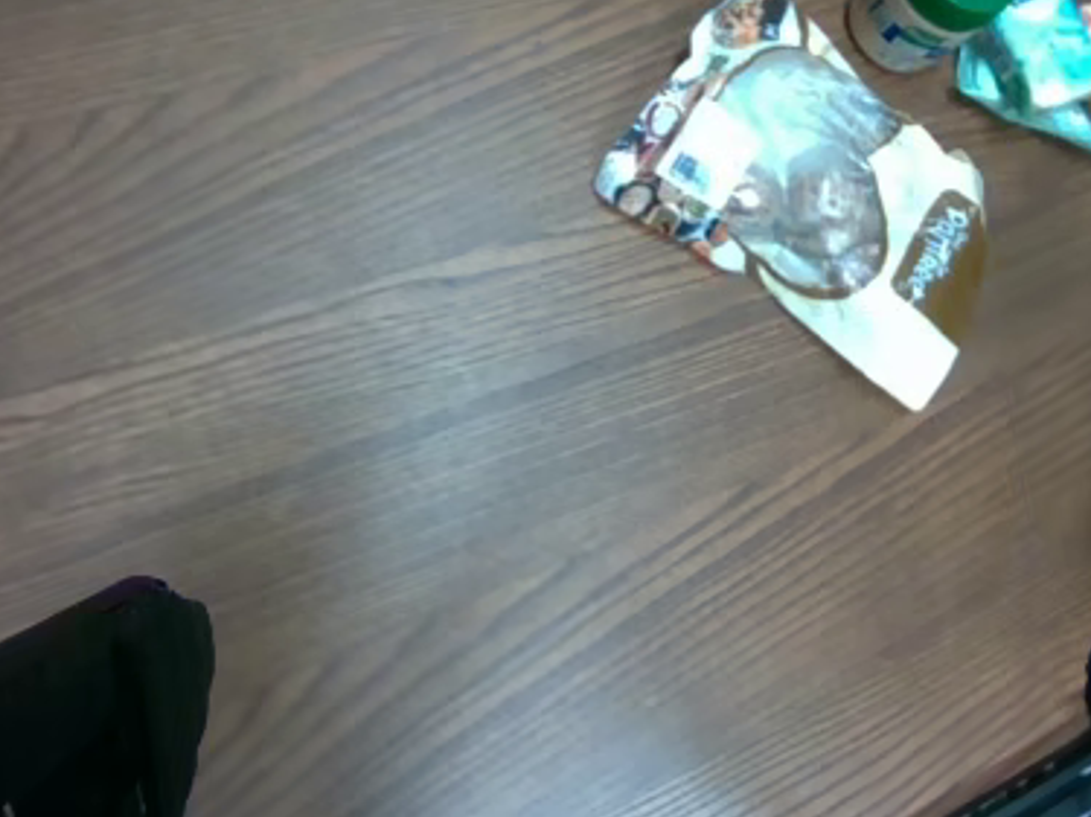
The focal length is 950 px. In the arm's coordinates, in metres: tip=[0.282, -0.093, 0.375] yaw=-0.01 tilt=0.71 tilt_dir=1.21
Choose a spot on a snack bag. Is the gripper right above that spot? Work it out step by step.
Snack bag: pixel (766, 167)
Where the gripper would land: (405, 526)
Error right in the picture ≈ 0.174 m
Error up in the picture ≈ 0.189 m
Picture right, in the arm's axes = (cos(yaw), sin(yaw)) = (cos(-0.01), sin(-0.01)) = (1.000, -0.010)
Picture up, in the arm's axes = (-sin(yaw), cos(yaw)) = (0.010, 1.000)
Move = error right × picture right + error up × picture up = 0.174 × (1.000, -0.010) + 0.189 × (0.010, 1.000) = (0.176, 0.187) m
Target = tip + move = (0.282, -0.093) + (0.176, 0.187) = (0.458, 0.094) m
Length of the move = √(0.176² + 0.187²) = 0.257 m
Lined up (within 0.02 m)? 0.257 ≥ 0.02, so no
